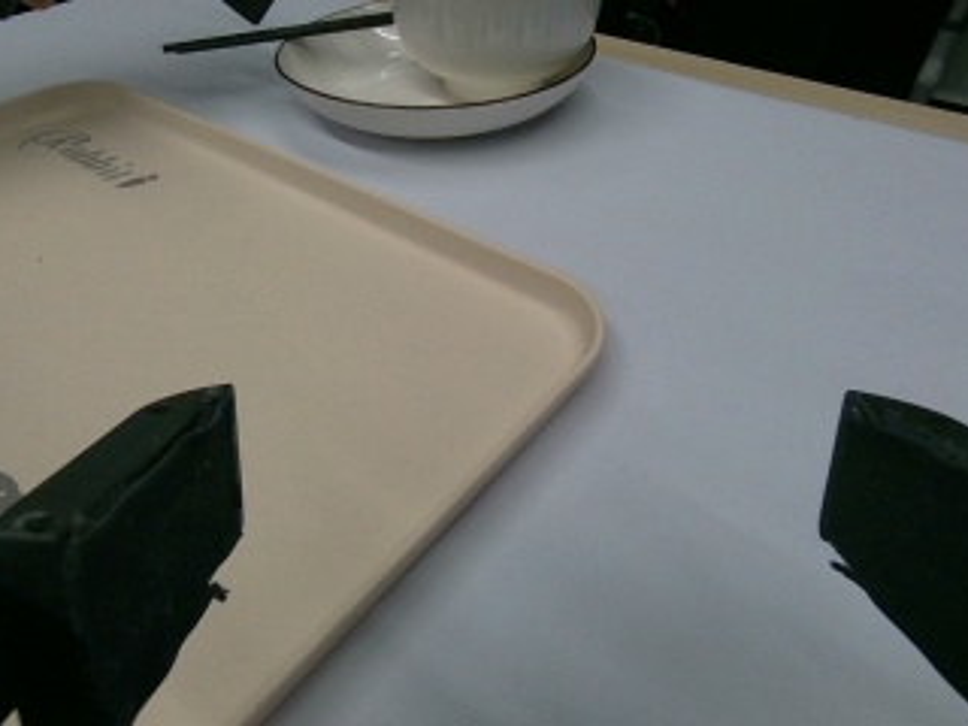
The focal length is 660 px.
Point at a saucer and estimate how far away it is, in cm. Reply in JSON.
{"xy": [352, 71], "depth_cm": 39.9}
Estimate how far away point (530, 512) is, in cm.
19.1
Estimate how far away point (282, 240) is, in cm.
28.5
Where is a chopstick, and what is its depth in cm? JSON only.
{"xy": [294, 31], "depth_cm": 38.8}
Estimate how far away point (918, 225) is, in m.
0.28
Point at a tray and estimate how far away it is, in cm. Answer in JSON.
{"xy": [89, 258], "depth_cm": 28.3}
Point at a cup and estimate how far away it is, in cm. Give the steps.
Location: (494, 46)
Edges: (406, 49), (582, 49)
Size in pixels = 582 − 406 = 176 px
Actual size ≈ 9.2 cm
Distance from the camera = focal length × actual size / size in pixels = 660 × 9.2 / 176 = 34.5 cm
